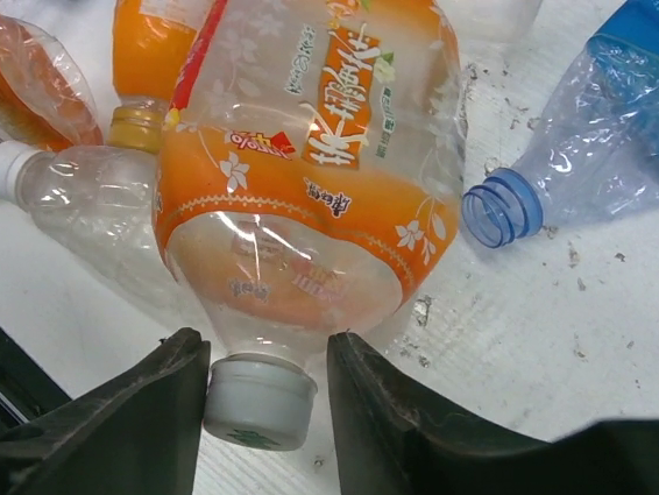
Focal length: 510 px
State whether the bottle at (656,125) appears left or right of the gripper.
Right.

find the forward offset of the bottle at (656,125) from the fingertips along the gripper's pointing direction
103 mm.

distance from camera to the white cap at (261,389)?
122 mm.

